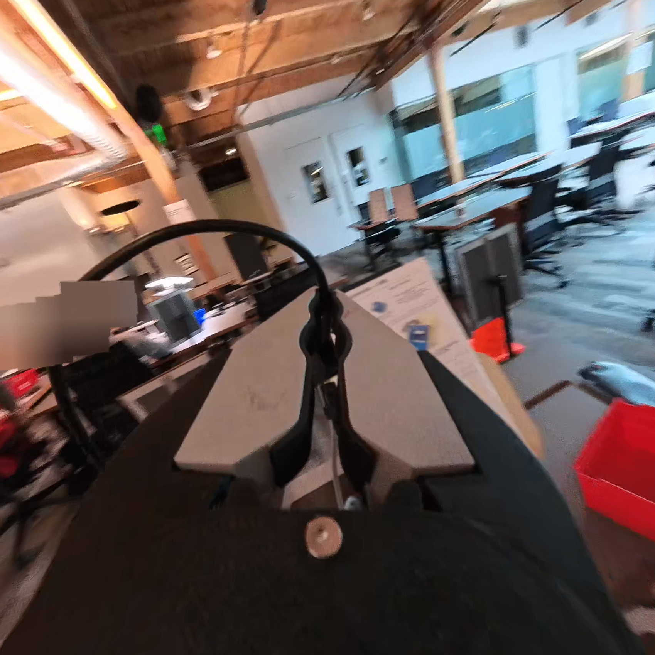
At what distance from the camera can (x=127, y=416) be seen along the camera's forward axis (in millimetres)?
2078

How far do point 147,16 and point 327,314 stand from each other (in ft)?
14.561

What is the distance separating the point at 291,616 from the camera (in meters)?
0.043

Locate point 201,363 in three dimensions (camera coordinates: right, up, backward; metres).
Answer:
(-0.320, -0.090, -0.792)

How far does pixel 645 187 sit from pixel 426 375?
235.16 inches

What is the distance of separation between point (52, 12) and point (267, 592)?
3.630 metres

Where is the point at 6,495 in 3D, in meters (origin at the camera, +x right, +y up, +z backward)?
(-1.875, -0.979, -1.840)

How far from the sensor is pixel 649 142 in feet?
10.443

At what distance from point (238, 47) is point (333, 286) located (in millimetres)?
3462

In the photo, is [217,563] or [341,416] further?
[341,416]

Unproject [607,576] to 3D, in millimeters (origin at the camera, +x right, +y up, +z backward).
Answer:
(429, -381, -486)

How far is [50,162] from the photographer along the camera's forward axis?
13.305 feet

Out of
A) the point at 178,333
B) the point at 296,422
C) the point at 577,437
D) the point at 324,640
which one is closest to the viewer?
the point at 324,640

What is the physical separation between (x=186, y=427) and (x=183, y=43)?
524.1cm

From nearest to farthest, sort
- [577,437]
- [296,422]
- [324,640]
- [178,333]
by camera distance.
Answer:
[324,640] < [296,422] < [577,437] < [178,333]

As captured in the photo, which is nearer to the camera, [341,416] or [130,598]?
[130,598]

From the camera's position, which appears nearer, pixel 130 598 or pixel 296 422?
pixel 130 598

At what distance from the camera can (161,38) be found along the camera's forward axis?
3000mm

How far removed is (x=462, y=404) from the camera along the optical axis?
3.08 inches

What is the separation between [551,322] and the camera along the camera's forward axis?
7.697 ft

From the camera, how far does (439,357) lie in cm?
61.1

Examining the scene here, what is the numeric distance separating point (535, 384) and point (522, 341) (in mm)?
1617

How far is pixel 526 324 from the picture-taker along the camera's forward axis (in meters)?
2.415
